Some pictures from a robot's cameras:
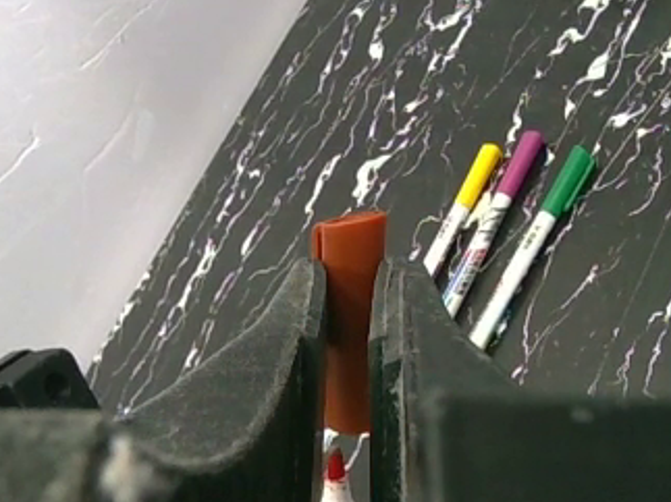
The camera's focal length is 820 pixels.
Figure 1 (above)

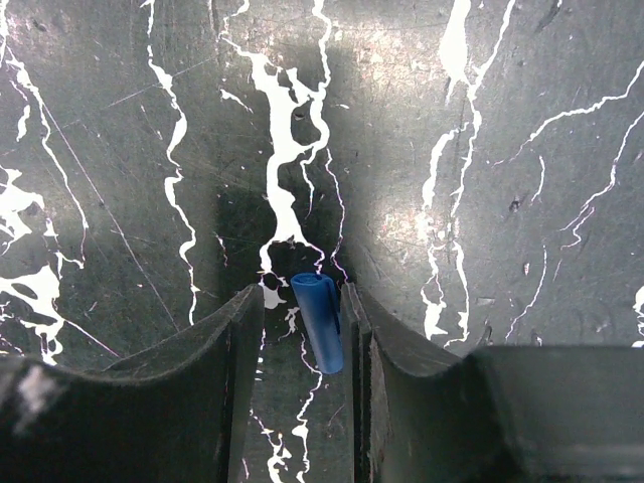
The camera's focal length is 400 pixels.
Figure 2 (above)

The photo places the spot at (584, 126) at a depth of 5.2 in.
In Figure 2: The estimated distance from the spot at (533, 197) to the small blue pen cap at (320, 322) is 3.5 in.
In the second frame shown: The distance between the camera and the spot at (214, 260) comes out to 5.8 in.
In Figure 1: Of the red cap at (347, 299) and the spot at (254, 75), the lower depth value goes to the red cap at (347, 299).
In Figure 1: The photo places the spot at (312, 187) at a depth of 25.0 in.
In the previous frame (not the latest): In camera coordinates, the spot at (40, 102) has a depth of 29.0 in.
